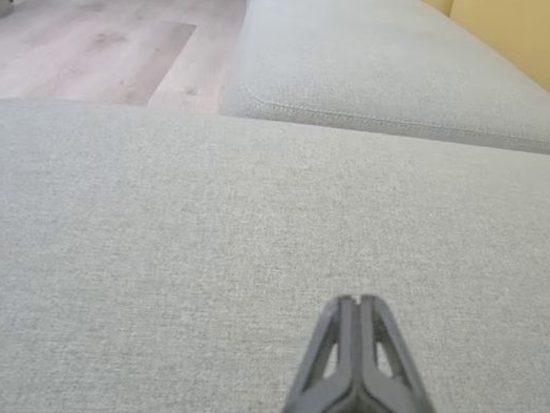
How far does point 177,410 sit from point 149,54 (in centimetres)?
190.9

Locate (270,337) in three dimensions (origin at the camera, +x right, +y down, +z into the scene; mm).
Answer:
(-2, 65, 252)

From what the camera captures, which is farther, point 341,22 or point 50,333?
point 341,22

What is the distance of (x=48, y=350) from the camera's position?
0.240 meters

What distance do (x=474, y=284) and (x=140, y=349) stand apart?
0.624ft

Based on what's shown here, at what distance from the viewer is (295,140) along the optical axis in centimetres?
47.1

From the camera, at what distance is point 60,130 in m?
0.449

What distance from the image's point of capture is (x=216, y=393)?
8.83 inches

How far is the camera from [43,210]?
0.335m

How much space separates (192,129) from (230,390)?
0.292m

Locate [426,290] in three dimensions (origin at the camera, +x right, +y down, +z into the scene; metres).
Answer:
(0.088, 0.048, 0.286)

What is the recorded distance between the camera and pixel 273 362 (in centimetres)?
24.0

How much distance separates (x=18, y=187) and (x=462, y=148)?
0.379 metres

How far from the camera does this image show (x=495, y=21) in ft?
4.128

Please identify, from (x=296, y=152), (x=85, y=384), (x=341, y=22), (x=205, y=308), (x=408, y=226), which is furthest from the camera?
(x=341, y=22)

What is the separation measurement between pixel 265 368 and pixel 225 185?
16.7cm

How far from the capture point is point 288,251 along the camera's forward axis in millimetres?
310

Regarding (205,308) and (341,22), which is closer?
(205,308)

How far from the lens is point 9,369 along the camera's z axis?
0.758 ft

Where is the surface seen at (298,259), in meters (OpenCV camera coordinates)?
(0.014, 0.031, 0.305)

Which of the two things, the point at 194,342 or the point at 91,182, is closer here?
the point at 194,342

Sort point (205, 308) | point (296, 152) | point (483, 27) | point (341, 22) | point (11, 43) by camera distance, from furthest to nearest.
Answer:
point (11, 43), point (483, 27), point (341, 22), point (296, 152), point (205, 308)

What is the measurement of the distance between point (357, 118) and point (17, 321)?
0.517 m
